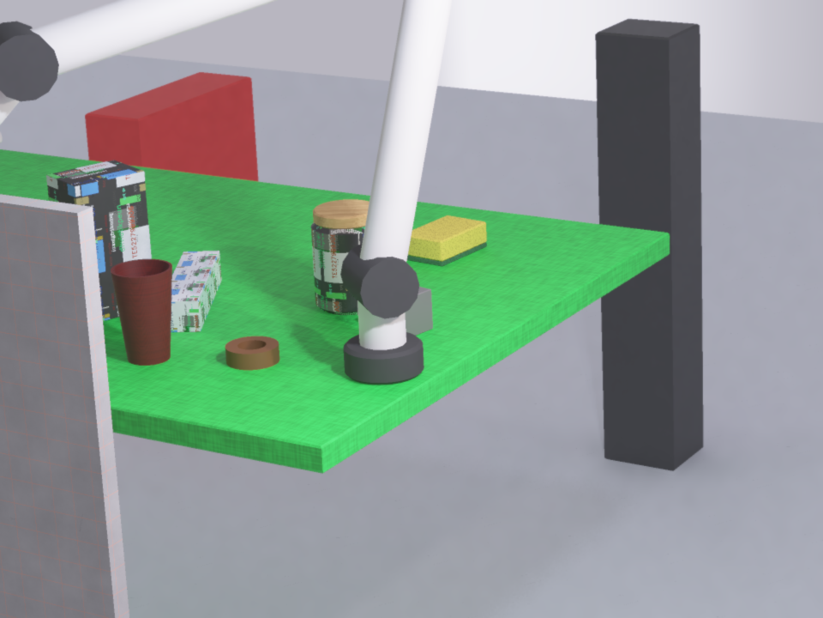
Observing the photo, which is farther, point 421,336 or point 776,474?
point 776,474

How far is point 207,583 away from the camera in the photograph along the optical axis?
4.33 meters

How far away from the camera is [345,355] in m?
2.63

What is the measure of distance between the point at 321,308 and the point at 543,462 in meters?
2.00

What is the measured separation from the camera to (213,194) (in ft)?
11.03

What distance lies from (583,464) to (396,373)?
7.236 ft

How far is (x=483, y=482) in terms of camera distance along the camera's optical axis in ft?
15.45

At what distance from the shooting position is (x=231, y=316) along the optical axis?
112.46 inches

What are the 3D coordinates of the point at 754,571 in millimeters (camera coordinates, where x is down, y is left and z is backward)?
(459, -602, -4273)

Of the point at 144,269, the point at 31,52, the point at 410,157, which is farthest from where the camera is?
the point at 144,269

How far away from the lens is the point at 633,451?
4750mm

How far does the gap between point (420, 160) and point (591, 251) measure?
20.27 inches

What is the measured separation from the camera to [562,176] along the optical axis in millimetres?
6764

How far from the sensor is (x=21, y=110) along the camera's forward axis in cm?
780.2

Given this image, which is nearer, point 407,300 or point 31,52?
point 31,52

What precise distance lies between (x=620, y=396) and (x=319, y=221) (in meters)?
2.00

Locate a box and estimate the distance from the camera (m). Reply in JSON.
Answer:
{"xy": [194, 289], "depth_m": 2.833}

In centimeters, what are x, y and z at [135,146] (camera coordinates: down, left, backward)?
(-34.0, 57.9, -510.5)
